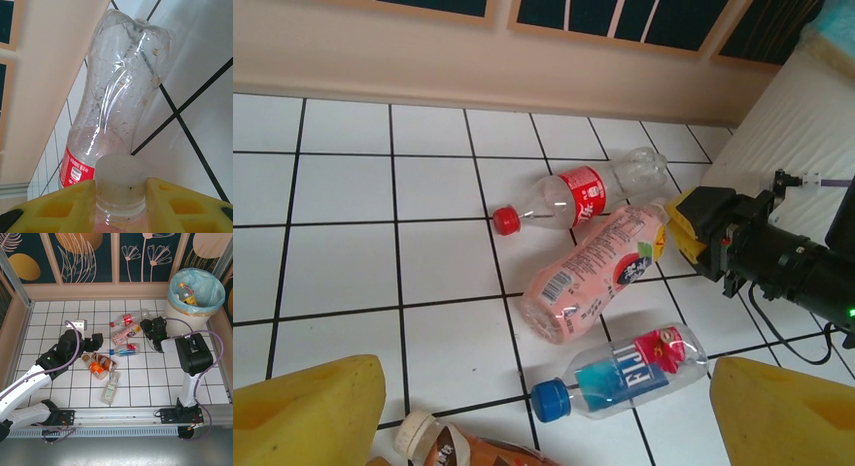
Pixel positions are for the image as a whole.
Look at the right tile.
**In the end effector frame, what up/down move lines me up with the brown-orange bottle at (457, 447)? Answer in a sentence.**
On the wrist cam picture, the brown-orange bottle at (457, 447) is away from where the fingers aim, vertically, by 7.2 inches down.

**Determine the axial distance between the fingertips and the brown-orange bottle at (457, 447). Answer in a sentence.**
The approach-axis offset between the TCP and the brown-orange bottle at (457, 447) is 4.2 inches.

**How far in front of the end effector tip, along its axis, is the pink bottle at (591, 272)? Answer in a sentence.**
Moving straight along its axis, the tool tip reaches the level of the pink bottle at (591, 272) after 9.4 inches.

**In the left-right direction, how far is the brown-orange bottle at (457, 447) from the fingers? Answer in a sentence.**
Measured left/right from the fingertips, the brown-orange bottle at (457, 447) sits 2.5 inches to the left.

